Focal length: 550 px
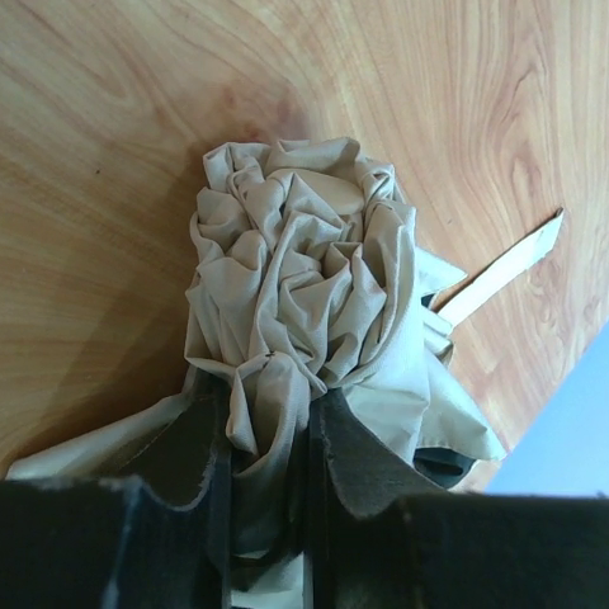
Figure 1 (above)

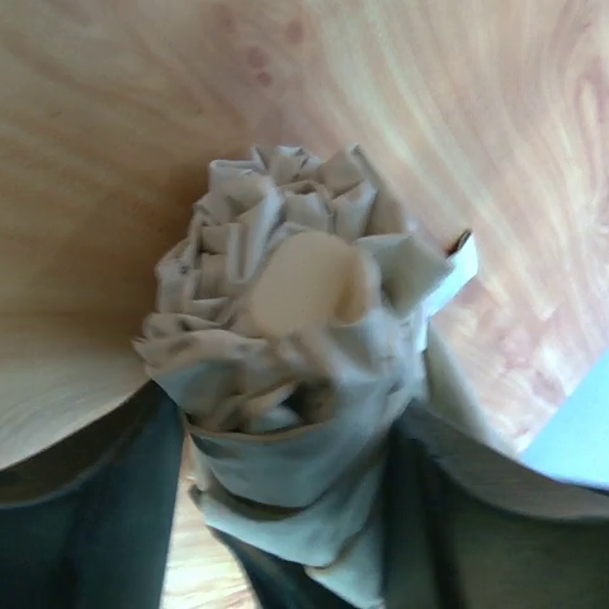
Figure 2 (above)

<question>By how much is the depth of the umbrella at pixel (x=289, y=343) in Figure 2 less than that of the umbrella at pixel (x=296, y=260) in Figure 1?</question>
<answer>2.1 centimeters</answer>
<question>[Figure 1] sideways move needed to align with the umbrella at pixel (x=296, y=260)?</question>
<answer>Right: 0.5 centimeters</answer>
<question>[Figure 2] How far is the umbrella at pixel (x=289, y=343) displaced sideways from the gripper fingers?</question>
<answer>Right: 0.3 centimeters</answer>
